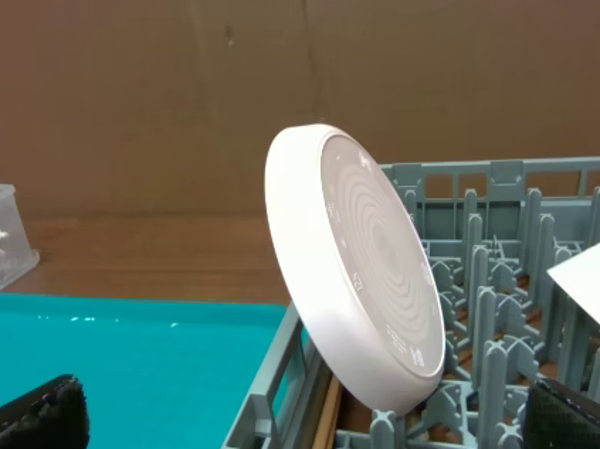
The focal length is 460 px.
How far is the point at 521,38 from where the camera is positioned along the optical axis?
50.8 centimetres

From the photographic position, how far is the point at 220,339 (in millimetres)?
414

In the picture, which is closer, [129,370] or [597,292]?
[597,292]

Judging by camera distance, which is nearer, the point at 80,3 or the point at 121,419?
the point at 121,419

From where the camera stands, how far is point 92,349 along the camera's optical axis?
0.423 meters

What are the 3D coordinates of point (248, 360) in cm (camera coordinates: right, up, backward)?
(-4.2, -11.4, -38.3)

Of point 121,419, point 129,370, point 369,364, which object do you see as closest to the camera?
point 369,364

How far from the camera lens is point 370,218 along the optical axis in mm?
273

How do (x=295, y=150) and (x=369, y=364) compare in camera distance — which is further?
(x=295, y=150)

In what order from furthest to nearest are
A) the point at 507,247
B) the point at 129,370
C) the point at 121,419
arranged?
the point at 507,247, the point at 129,370, the point at 121,419

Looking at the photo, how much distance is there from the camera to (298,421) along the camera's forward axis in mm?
243

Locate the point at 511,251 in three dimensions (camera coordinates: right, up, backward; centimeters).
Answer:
(20.9, -2.7, -45.2)

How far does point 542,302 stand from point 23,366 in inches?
17.92

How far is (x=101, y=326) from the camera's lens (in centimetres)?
45.5

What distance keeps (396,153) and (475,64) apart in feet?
0.454

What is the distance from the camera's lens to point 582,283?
0.768 feet

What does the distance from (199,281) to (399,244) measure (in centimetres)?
28.9

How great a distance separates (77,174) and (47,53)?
0.594 feet

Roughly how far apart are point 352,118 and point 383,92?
0.163ft

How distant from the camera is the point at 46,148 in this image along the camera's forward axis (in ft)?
2.350

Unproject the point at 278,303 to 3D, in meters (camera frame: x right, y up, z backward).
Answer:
(-0.021, -0.080, -0.461)

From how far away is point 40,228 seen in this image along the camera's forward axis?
0.730 meters

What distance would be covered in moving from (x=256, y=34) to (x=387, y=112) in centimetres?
18.9
